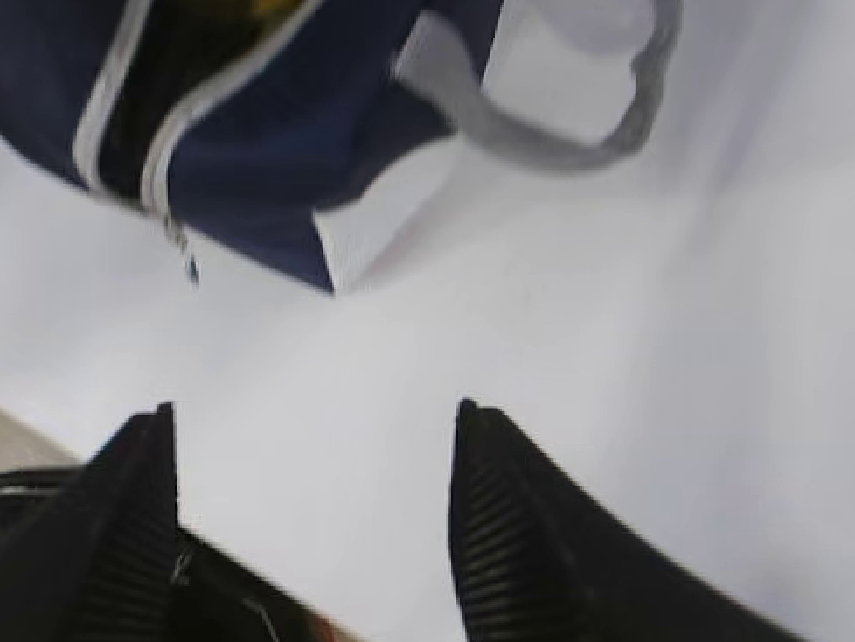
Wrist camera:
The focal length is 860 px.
- As viewed from the wrist camera, by how much is the bag at column 305, row 60 above or below the gripper's line, in meters?
- 0.034m up
- How far do the fingertips need to slide left or right to match up with the grey strap handle, in meters?
- 0.033m to the right
- Along the gripper's axis, how far is the grey strap handle ahead of the jaws, in meters?
- 0.121m
